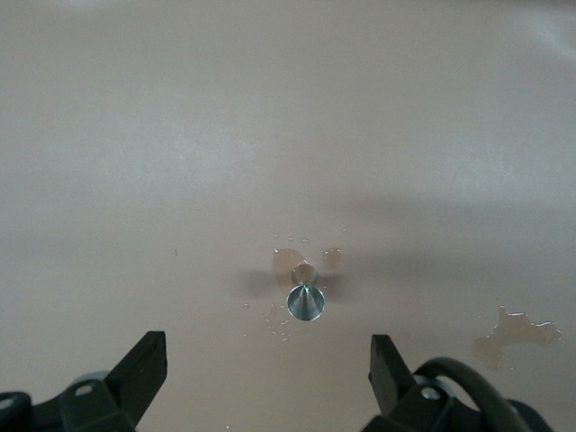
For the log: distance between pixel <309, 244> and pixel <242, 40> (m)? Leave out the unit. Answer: 0.321
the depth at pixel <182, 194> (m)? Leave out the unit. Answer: 0.539
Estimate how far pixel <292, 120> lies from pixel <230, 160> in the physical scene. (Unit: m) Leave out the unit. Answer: 0.111
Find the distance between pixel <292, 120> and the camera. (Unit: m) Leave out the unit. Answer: 0.524
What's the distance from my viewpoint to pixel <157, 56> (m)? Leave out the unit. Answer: 0.514
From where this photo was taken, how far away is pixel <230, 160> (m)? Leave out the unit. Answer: 0.532
